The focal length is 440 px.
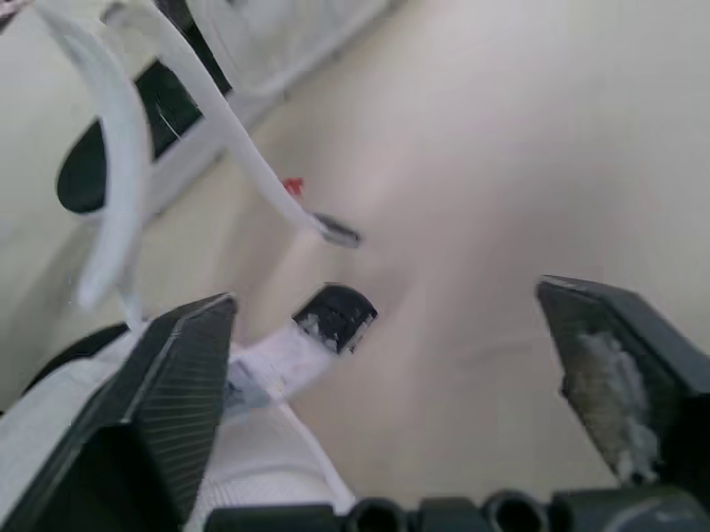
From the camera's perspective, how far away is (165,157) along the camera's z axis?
21.7 cm

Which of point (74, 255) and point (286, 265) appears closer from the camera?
point (286, 265)

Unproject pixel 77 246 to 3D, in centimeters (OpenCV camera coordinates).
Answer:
(-16.5, -1.3, 25.2)

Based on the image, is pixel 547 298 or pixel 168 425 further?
pixel 547 298

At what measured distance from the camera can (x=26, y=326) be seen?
0.780 feet

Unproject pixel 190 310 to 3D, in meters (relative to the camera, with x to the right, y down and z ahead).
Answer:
(-0.032, 0.008, 0.083)

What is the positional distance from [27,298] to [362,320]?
0.740 ft

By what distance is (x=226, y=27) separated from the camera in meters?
0.199

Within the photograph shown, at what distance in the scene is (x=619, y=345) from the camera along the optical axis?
0.070m

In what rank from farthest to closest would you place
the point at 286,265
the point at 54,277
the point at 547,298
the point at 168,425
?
the point at 54,277 > the point at 286,265 > the point at 547,298 > the point at 168,425

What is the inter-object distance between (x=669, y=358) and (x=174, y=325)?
78mm

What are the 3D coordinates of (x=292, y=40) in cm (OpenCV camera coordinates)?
(-3.3, -11.2, 21.2)

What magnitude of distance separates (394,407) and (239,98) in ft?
0.560

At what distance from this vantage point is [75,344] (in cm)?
17.9

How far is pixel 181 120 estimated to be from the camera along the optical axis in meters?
0.218

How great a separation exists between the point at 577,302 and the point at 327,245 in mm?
105

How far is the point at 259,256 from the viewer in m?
0.189

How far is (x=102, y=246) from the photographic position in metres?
0.107

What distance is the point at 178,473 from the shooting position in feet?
0.216

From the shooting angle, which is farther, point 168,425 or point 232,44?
point 232,44

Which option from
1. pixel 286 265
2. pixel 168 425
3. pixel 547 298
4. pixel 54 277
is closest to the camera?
pixel 168 425

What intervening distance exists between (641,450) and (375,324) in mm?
87

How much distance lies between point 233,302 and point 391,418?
0.194ft
